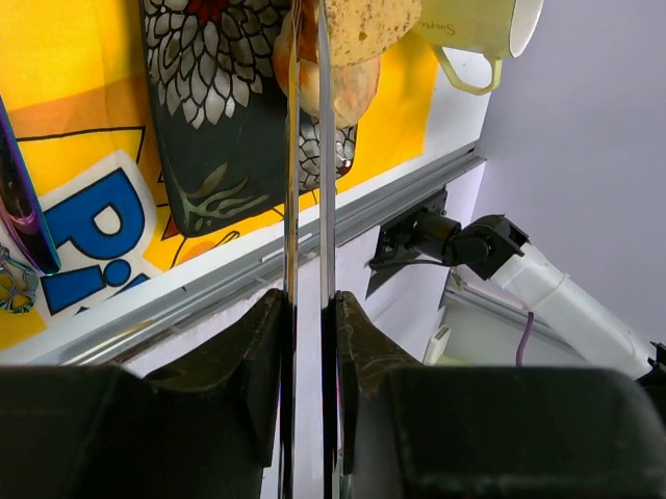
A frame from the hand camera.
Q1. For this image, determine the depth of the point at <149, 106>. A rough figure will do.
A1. 23 centimeters

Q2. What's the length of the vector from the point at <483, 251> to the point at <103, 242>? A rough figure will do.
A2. 44 centimeters

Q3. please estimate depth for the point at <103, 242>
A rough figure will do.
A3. 24 centimeters

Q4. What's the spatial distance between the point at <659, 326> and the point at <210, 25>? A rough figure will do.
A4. 88 centimeters

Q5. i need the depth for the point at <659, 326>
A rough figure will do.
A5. 73 centimeters

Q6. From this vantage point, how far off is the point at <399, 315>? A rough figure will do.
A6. 75 centimeters

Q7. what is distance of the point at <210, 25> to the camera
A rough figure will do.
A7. 23 centimeters

